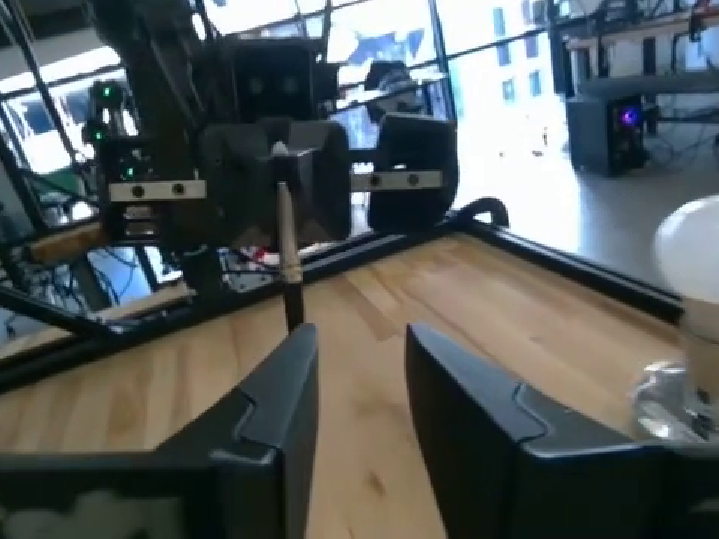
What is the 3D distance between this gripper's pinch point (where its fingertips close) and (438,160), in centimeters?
17.2

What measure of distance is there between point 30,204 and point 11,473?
1.87 m

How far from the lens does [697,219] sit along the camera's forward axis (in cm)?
25.6

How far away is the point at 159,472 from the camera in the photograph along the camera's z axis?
0.03 m

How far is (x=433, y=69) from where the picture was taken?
4.53 metres

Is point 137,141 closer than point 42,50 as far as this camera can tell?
Yes

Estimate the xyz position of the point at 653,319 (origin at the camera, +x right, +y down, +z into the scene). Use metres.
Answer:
(0.246, 0.042, 0.427)

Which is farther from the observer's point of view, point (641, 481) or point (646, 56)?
point (646, 56)

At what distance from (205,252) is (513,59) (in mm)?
4608

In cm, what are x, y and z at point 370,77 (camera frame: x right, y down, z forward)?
(9.0, -170.3, 431.3)

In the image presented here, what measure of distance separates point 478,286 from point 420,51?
4.41m

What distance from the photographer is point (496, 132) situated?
4581 mm

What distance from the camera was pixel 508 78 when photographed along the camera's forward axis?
458.1 centimetres

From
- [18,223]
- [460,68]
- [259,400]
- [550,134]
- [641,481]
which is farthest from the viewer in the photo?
[460,68]

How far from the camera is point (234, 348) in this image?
0.56 metres

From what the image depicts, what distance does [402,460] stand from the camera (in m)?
0.35

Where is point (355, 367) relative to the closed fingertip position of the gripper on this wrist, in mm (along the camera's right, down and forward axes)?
(-7, 75, 356)

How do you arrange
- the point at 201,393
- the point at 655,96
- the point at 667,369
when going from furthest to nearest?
1. the point at 655,96
2. the point at 201,393
3. the point at 667,369

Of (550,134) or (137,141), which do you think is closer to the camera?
(137,141)

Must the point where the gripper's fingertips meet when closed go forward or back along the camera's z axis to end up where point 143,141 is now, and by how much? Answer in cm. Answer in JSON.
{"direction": "forward", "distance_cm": 12.4}

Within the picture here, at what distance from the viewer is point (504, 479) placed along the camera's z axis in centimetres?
6.4

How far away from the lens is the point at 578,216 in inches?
109.38

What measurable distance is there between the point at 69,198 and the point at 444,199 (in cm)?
196.3

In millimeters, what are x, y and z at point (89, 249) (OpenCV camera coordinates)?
(-874, -65, 1507)

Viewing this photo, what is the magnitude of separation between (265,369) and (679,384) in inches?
12.80

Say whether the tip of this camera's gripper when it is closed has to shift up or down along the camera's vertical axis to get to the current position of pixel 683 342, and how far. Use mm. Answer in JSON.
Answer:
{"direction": "down", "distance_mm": 24}

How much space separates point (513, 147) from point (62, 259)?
3754 millimetres
